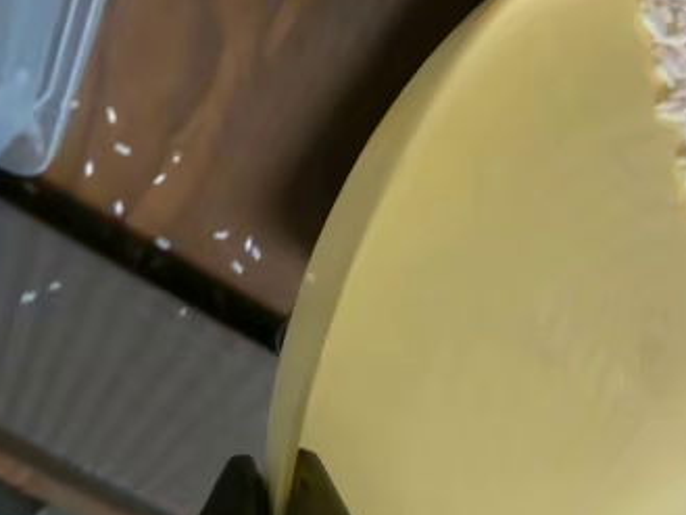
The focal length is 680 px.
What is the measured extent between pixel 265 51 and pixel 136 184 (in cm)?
8.8

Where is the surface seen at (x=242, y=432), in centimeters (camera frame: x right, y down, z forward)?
(-6.0, 10.3, 39.4)

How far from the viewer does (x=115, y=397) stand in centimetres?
40.2

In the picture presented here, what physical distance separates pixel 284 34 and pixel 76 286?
0.618 ft

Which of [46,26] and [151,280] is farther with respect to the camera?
[151,280]

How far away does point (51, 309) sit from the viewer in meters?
0.35

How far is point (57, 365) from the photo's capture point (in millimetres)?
392

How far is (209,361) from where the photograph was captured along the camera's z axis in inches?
13.67

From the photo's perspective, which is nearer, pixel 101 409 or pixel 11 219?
pixel 11 219

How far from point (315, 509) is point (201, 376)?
0.30 metres

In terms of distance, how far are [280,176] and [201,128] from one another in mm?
33

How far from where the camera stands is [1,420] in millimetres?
478

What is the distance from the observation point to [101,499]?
1.799 ft

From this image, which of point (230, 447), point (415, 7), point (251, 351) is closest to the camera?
point (415, 7)

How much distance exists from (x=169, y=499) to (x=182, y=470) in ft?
0.21

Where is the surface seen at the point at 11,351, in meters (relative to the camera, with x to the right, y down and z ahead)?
(-0.204, 0.058, 0.394)

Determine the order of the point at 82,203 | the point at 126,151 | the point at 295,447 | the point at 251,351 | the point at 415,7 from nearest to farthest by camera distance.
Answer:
the point at 295,447
the point at 415,7
the point at 126,151
the point at 82,203
the point at 251,351

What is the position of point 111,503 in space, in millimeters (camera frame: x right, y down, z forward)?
(-194, 206, 544)

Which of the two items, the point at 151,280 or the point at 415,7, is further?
the point at 151,280

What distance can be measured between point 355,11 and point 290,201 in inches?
3.12

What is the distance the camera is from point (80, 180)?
271 mm

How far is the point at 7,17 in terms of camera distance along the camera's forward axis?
217 millimetres

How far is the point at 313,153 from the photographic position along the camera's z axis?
0.771ft
